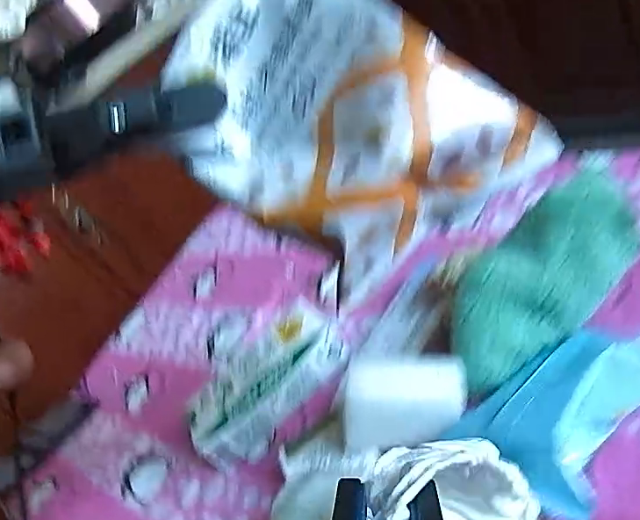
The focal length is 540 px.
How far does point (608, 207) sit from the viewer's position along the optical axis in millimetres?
230

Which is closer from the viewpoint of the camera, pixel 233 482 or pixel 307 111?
pixel 307 111

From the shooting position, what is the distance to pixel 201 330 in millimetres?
504

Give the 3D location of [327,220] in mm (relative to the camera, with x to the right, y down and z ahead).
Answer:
(2, -11, 157)

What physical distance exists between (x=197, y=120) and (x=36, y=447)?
1.622 feet

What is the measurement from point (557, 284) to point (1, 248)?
846 millimetres

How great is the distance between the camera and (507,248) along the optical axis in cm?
25.6

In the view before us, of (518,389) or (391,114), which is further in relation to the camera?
(518,389)

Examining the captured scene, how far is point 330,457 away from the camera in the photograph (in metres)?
0.269

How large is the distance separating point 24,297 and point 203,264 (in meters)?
0.423

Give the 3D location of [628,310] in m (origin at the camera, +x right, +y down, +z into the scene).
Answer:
(0.167, 0.022, 0.262)

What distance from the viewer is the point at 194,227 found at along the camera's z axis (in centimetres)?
108.6

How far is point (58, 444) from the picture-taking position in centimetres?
50.3

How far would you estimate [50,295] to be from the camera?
0.854 m

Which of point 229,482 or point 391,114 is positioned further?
point 229,482

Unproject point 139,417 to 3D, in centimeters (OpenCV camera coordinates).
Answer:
(-16.8, 13.7, 46.1)

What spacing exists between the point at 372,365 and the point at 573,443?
0.101 metres

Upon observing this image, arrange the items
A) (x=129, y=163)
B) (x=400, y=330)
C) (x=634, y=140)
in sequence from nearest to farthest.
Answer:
(x=400, y=330) < (x=129, y=163) < (x=634, y=140)

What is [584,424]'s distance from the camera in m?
0.211

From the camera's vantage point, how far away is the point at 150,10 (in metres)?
1.190

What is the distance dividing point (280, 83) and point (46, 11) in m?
1.117

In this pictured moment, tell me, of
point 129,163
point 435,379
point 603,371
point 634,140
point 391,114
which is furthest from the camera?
point 634,140

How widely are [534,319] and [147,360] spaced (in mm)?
404
